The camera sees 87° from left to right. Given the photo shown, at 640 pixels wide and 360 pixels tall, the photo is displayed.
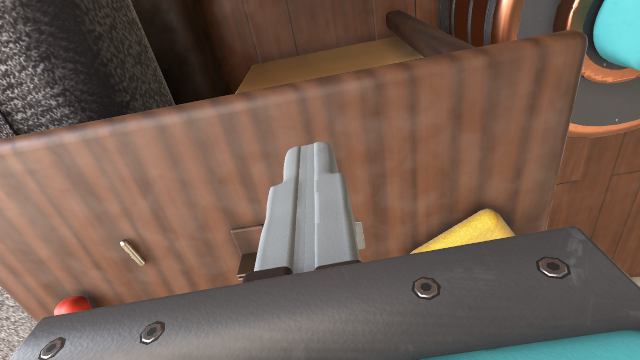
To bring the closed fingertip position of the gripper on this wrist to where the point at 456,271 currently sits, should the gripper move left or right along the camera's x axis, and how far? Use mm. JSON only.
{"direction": "right", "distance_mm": 27}

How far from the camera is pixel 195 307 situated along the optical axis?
0.066 metres

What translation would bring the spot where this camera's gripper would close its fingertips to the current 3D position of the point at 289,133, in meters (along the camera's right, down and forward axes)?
(-0.035, -0.051, 0.271)

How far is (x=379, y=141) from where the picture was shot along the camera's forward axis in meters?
0.431

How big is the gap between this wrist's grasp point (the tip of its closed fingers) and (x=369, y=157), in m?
0.299

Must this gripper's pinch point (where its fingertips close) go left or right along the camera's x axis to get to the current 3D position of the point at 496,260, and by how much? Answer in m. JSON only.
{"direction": "right", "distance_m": 0.034}

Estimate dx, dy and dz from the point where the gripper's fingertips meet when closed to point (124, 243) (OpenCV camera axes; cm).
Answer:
(-28.7, 10.2, 34.9)

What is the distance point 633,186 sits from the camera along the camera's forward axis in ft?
4.678

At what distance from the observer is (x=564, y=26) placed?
0.642 meters

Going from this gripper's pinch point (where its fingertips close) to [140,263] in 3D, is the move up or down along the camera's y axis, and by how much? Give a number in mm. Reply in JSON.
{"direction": "down", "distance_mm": 136}

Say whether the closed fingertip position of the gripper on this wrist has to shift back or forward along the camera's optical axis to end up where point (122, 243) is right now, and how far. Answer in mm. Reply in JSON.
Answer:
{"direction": "forward", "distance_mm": 348}

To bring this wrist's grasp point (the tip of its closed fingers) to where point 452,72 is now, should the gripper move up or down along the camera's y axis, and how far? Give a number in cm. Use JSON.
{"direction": "up", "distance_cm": 11.5}

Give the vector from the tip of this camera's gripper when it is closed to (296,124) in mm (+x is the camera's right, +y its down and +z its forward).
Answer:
(-26, -61, 264)

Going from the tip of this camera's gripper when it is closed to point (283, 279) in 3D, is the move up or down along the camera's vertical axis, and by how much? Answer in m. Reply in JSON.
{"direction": "down", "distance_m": 0.027}

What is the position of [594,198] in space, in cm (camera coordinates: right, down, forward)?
(118.1, 8.0, 145.6)

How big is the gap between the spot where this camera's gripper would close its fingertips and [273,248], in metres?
0.065

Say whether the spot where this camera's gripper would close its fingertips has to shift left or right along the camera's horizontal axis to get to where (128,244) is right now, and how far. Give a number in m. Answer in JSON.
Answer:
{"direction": "left", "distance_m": 0.283}

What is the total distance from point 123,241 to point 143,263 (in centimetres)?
4.8
